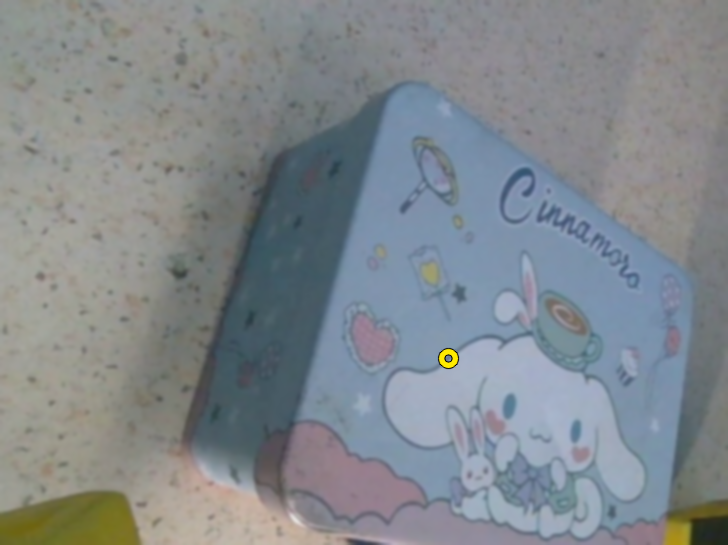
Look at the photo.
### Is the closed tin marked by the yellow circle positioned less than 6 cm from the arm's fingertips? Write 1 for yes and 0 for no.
0

